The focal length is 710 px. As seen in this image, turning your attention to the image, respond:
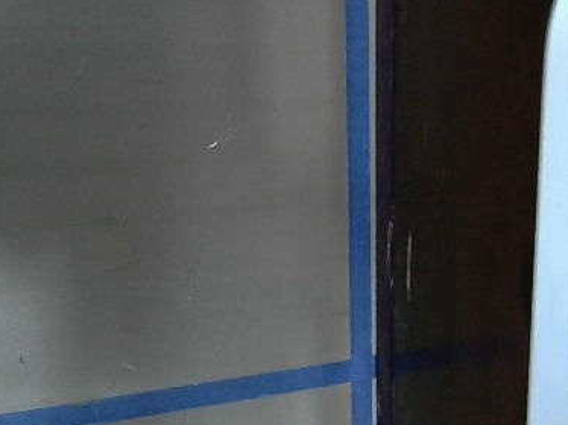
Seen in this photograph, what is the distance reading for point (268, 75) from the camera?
273mm

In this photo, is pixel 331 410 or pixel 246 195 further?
pixel 331 410

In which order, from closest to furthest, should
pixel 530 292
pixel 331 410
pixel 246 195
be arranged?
pixel 530 292 → pixel 246 195 → pixel 331 410

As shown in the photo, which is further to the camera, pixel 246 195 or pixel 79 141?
pixel 246 195

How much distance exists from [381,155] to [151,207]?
0.09 meters

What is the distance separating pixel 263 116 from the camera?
0.901ft

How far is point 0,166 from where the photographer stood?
250 mm

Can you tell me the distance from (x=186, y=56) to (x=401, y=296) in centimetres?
12.6

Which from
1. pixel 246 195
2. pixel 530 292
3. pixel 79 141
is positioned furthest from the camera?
pixel 246 195

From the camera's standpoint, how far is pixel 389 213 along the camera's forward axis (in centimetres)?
28.7

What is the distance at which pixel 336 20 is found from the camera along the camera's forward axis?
10.91 inches

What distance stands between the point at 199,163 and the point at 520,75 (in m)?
0.12

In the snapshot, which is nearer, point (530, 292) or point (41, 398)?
point (530, 292)

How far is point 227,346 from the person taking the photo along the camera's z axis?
0.936 feet

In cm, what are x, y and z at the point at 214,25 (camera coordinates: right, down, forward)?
(-2.5, -6.9, 26.4)

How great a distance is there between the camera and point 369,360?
30.3 centimetres

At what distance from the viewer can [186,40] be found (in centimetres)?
26.2

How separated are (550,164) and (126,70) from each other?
0.558 feet

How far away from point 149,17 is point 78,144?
0.05 m

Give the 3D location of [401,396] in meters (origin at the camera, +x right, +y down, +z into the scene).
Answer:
(0.049, 0.077, 0.293)

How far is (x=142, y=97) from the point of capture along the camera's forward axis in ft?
0.85

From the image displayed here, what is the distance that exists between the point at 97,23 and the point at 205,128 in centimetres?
5.2

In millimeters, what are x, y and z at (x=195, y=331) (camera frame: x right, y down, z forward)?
(-35, 47, 280)
